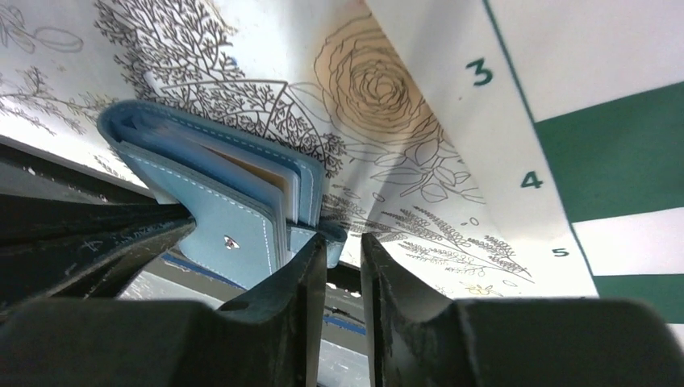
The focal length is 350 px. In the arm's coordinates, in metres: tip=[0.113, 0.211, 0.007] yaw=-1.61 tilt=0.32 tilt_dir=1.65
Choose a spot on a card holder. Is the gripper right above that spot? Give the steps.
Card holder: pixel (248, 237)
Going straight down, the gripper lands at: (343, 240)
Offset right in the image ≈ -0.033 m
Offset up in the image ≈ 0.012 m
Image right, in the arm's axes = (cos(yaw), sin(yaw)) = (cos(-1.61), sin(-1.61)) = (-0.039, -0.999)
Image up, in the arm's axes = (-sin(yaw), cos(yaw)) = (0.999, -0.039)
Move = offset right × image right + offset up × image up = -0.033 × (-0.039, -0.999) + 0.012 × (0.999, -0.039) = (0.013, 0.032) m
Goal = tip + move = (0.113, 0.211) + (0.013, 0.032) = (0.126, 0.243) m
Distance to move = √(0.013² + 0.032²) = 0.035 m
Lined up (within 0.02 m)? 0.035 ≥ 0.02, so no
